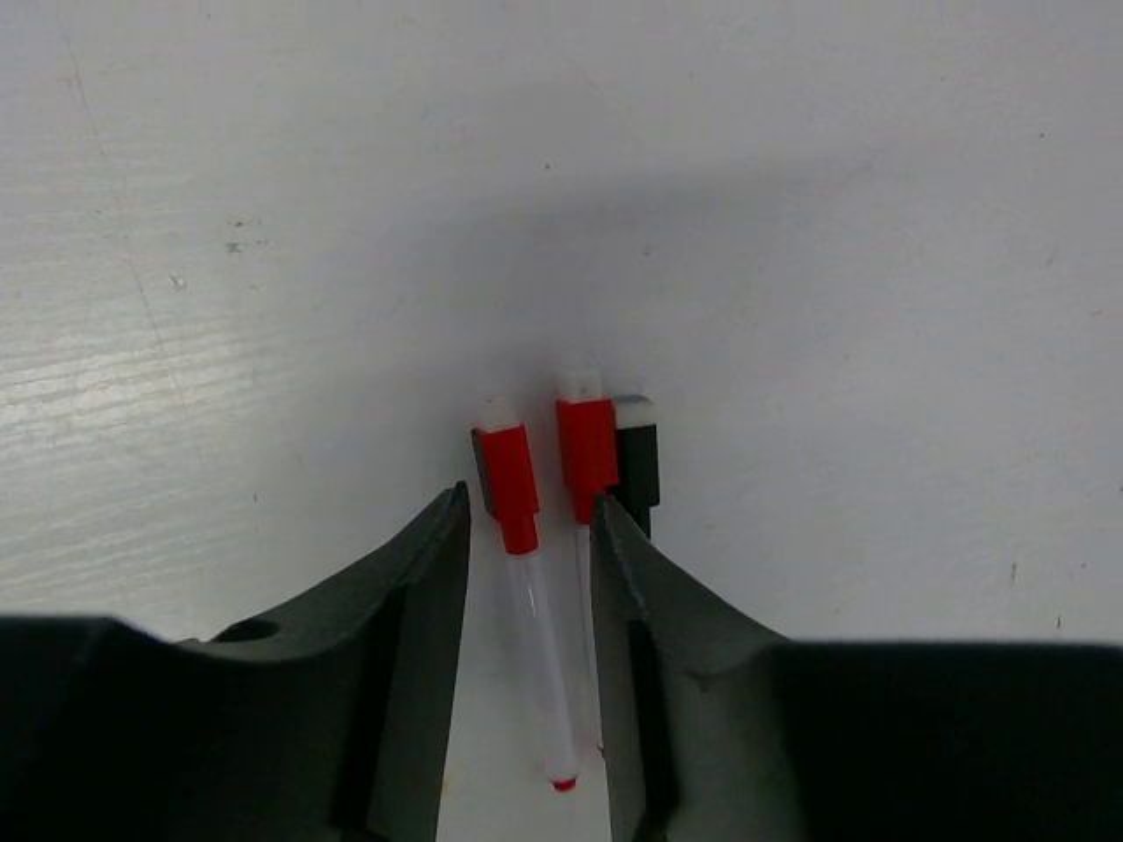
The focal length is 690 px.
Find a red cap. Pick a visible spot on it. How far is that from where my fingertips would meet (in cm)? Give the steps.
Where the fingertips would meet: at (531, 507), depth ≈ 14.9 cm
Red cap: at (586, 421), depth ≈ 18.0 cm
Ahead = object depth - fingertip depth = 18.0 - 14.9 = 3.1 cm
Right of the fingertips ≈ 1.3 cm
Down from the fingertips ≈ -1.9 cm
Total distance = √(ahead² + right² + down²) = √(3.1² + 1.3² + (-1.9)²) = 3.9 cm
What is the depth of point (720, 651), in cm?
7.0
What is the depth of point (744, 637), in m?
0.075
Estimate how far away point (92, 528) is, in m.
0.156
